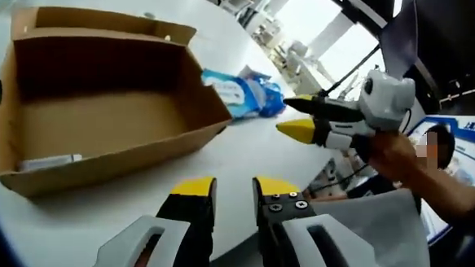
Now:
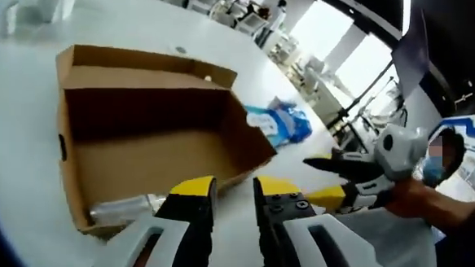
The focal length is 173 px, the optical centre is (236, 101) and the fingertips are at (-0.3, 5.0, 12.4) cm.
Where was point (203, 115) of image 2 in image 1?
[157, 75]
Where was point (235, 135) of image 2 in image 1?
[187, 95]
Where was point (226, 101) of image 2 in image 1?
[181, 58]
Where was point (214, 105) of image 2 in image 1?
[169, 63]
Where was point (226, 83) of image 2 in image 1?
[183, 40]
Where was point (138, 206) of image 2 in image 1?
[63, 162]
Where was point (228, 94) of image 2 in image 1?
[183, 50]
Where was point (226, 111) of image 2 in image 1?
[180, 70]
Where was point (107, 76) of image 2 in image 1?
[63, 31]
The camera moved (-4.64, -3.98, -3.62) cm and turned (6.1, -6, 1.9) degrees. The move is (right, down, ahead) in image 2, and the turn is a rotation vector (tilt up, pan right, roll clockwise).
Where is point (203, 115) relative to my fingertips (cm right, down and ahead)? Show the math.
Same point in image 1: (157, 75)
Lens distortion: too large to triangulate
Depth ≈ 33.6 cm
Right of the camera ≈ -6.6 cm
Down from the camera ≈ 2.8 cm
From the fingertips = (right, down, depth) − fingertips = (-6.6, 2.8, 33.6) − (-0.3, 5.0, 12.4) = (-6.3, -2.2, 21.2) cm
Between the fingers? no
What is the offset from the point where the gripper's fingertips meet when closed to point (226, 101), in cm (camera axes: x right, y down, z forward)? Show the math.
Same point in image 1: (181, 58)
Lens distortion: too large to triangulate
Depth ≈ 33.5 cm
Right of the camera = (x − centre x) × depth / focal length = (226 − 236) × 33.5 / 173 = -1.9 cm
Down from the camera = (y − centre y) × depth / focal length = (101 − 101) × 33.5 / 173 = 0.0 cm
From the fingertips = (right, down, depth) − fingertips = (-1.9, 0.0, 33.5) − (-0.3, 5.0, 12.4) = (-1.6, -5.0, 21.1) cm
Between the fingers? no
